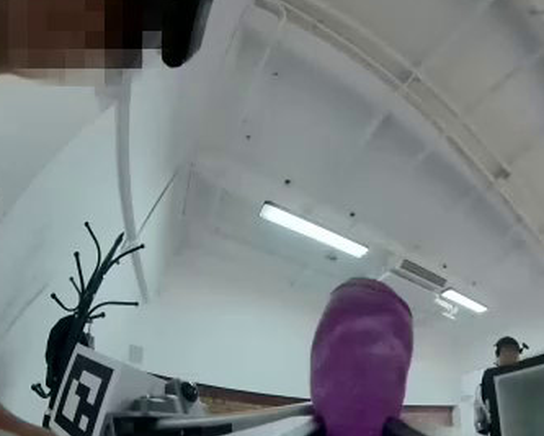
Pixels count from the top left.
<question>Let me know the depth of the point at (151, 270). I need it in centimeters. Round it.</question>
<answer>273 centimeters from the camera.</answer>
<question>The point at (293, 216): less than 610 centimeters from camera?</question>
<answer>Yes.</answer>
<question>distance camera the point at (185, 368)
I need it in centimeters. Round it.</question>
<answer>That's 278 centimeters.</answer>
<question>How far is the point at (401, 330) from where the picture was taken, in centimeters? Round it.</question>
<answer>Maybe 9 centimeters.</answer>
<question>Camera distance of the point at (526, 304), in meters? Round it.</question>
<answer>That's 2.76 meters.</answer>
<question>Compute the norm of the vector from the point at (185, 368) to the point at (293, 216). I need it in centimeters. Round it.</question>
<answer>The distance is about 226 centimeters.</answer>
